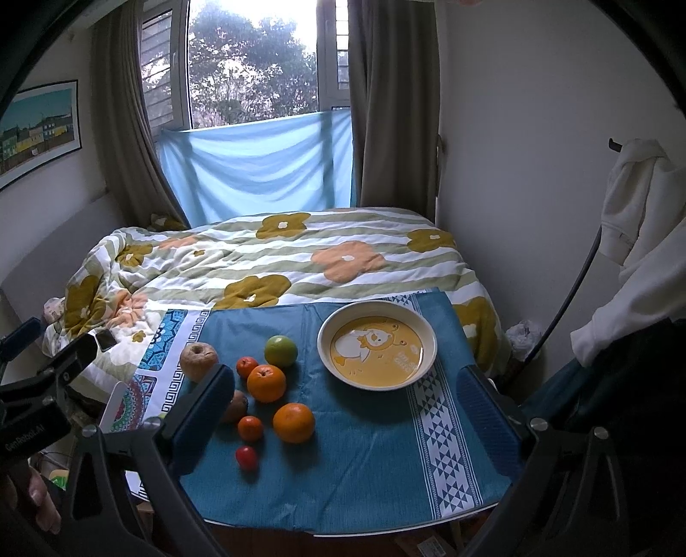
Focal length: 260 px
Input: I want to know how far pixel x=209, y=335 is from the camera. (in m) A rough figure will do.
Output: 0.48
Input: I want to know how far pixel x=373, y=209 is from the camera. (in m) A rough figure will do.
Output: 1.41
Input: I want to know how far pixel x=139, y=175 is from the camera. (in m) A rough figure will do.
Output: 1.22
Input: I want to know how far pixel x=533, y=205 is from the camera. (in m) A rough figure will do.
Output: 0.71
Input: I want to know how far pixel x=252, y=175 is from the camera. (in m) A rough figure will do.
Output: 1.50
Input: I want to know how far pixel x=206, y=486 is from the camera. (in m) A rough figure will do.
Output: 0.25
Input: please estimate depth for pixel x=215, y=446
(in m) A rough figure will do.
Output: 0.30
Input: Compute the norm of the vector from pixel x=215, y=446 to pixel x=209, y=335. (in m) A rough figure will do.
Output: 0.24
